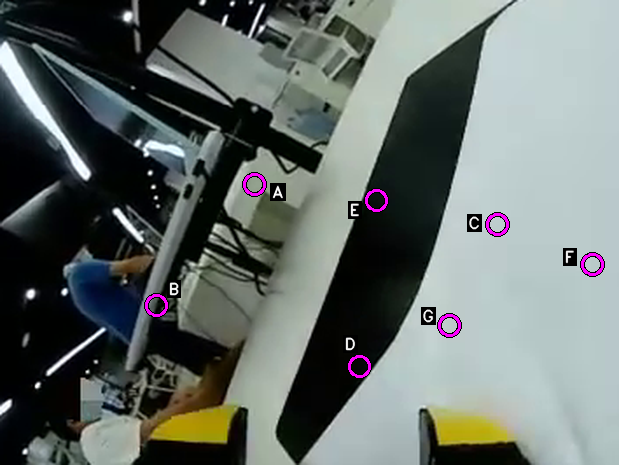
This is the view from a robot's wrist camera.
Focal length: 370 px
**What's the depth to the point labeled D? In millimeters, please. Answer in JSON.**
{"answer_mm": 180}

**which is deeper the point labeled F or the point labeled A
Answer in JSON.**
{"answer": "point labeled A"}

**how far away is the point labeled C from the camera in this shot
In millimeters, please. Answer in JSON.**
{"answer_mm": 131}

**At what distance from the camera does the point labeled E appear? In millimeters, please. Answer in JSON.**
{"answer_mm": 256}

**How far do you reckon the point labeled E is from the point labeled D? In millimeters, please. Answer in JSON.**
{"answer_mm": 121}

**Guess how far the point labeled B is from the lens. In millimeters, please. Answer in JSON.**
{"answer_mm": 355}

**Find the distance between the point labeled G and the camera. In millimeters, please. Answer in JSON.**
{"answer_mm": 131}

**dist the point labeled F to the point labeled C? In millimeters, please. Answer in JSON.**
{"answer_mm": 51}

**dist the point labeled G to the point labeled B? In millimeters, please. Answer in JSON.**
{"answer_mm": 312}

